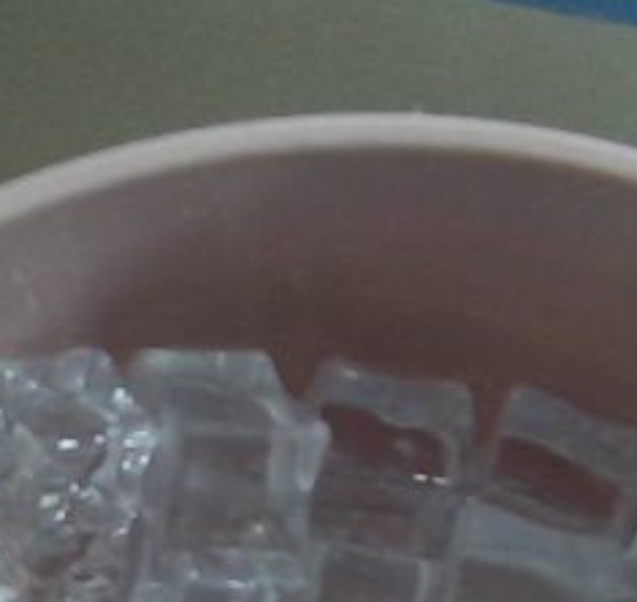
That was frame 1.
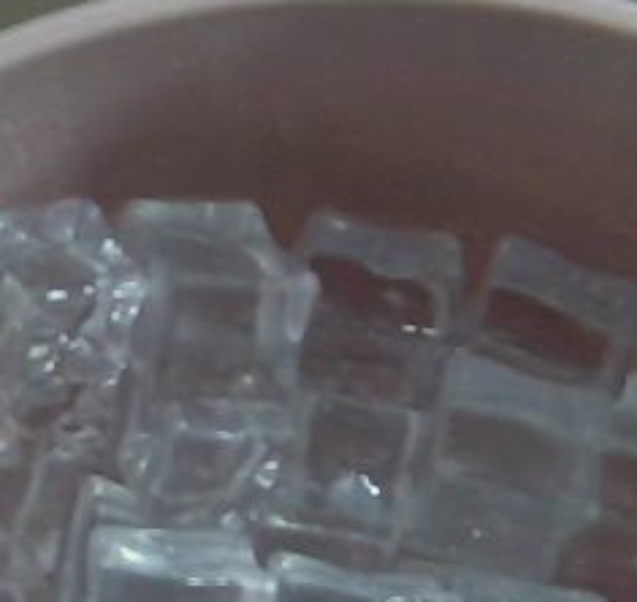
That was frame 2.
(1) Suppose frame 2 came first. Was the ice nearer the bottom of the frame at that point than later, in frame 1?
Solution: No.
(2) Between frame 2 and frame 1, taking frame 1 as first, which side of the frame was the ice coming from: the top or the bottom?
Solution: The bottom.
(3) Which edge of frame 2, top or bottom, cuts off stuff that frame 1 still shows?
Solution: Top.
